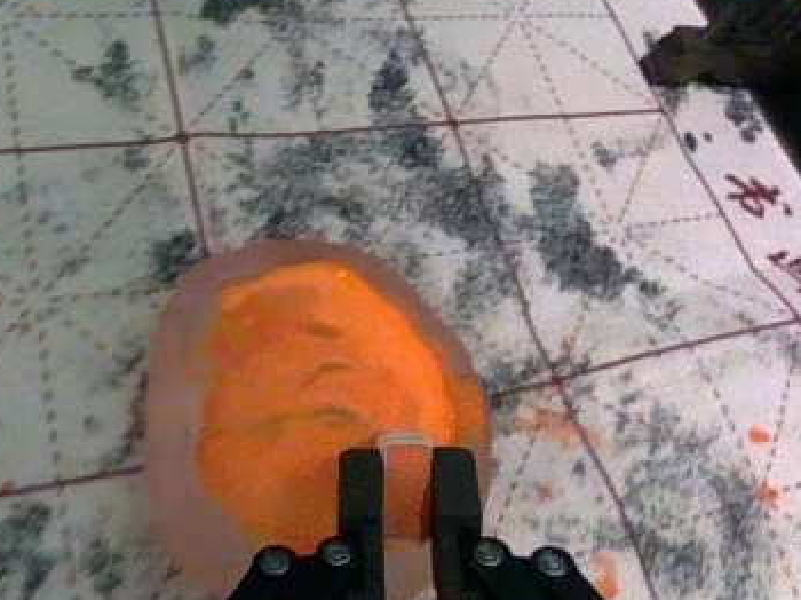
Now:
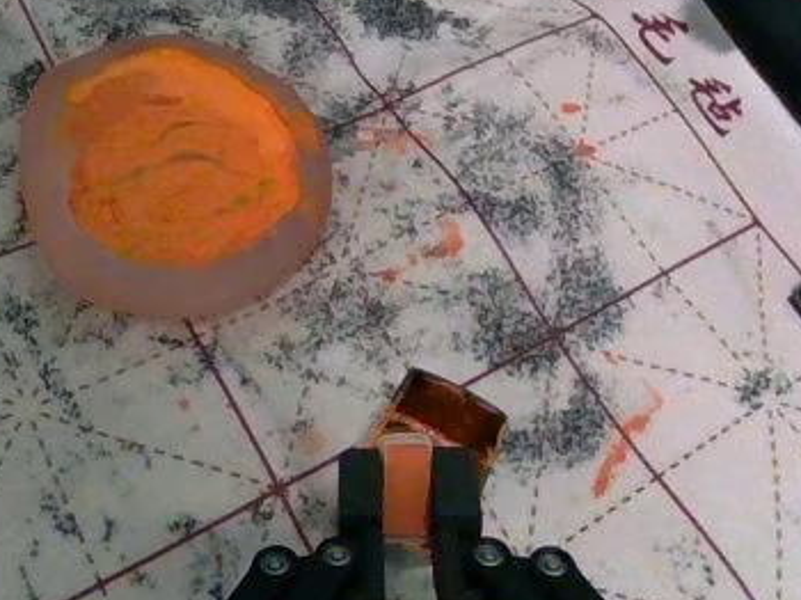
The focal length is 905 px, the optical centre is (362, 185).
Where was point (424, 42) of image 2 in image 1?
[606, 304]
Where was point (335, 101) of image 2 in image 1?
[499, 359]
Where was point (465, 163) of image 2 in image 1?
[634, 483]
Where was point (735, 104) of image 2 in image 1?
out of view
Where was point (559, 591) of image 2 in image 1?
on the gripper
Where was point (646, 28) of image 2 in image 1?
out of view
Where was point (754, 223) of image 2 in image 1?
out of view
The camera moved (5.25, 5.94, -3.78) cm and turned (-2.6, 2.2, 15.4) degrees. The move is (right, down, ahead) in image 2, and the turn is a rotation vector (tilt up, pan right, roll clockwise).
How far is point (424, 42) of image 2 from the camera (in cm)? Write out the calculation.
In image 1: (606, 304)
Lens distortion: small
Corrected for the turn = (606, 304) rotated by (2.6, -2.2, -15.4) degrees = (586, 199)
Parallax in x = 586 − 424 = 162 px
Pixels from centre = 586 − 362 = 224 px
Depth = (focal length × move right − pixels from centre × move ahead) ÷ parallax = (905 × 5.25 − 224 × (-3.78)) ÷ 162 = (4751.25 − (-846.72)) ÷ 162 = 5597.97 ÷ 162 = 34.6 cm
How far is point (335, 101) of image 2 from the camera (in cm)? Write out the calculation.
In image 1: (499, 359)
Lens distortion: small
Corrected for the turn = (499, 359) rotated by (2.6, -2.2, -15.4) degrees = (498, 279)
Parallax in y = 279 − 101 = 178 px
Pixels from centre = 279 − 185 = 94 px
Depth = (focal length × move down − pixels from centre × move ahead) ÷ parallax = (905 × 5.94 − 94 × (-3.78)) ÷ 178 = (5375.7 − (-355.32)) ÷ 178 = 5731.02 ÷ 178 = 32.2 cm
